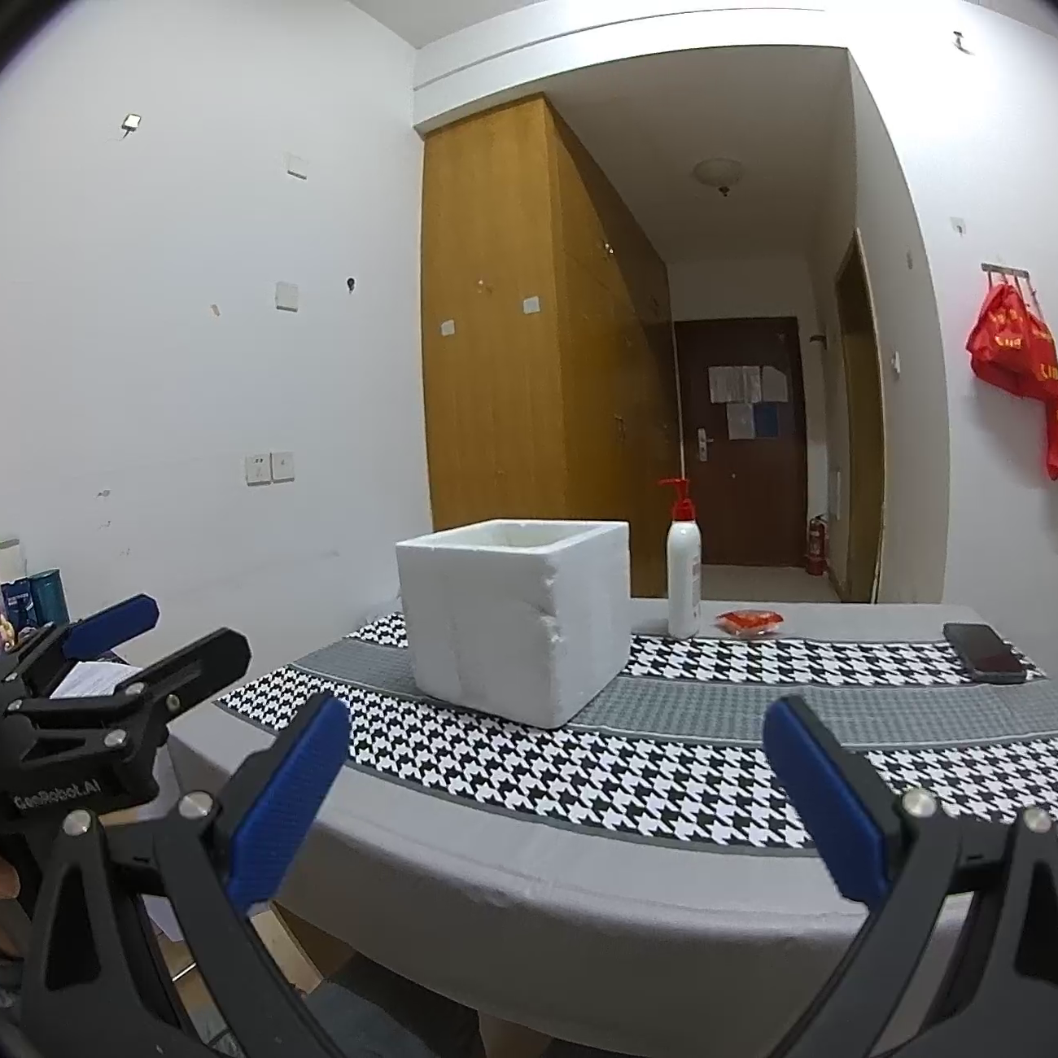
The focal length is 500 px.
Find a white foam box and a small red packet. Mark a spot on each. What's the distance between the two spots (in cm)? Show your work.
White foam box: pixel (515, 611), depth: about 41.0 cm
Small red packet: pixel (741, 622), depth: about 59.6 cm
Offset across the image: about 27.1 cm
Depth offset = 59.6 - 41.0 = 18.6 cm
Distance = sqrt(offset across the image^2 + depth offset^2) = sqrt(27.1^2 + 18.6^2) = 32.9 cm
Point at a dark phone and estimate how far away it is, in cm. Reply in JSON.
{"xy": [972, 637], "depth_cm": 45.1}
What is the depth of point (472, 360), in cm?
175.5
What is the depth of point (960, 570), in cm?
114.6
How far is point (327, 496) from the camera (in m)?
1.448
